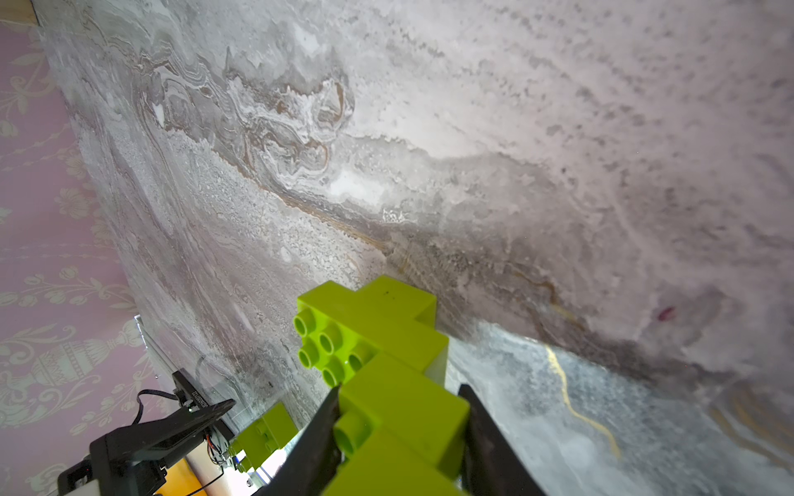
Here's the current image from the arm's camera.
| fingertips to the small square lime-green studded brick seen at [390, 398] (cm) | 2 |
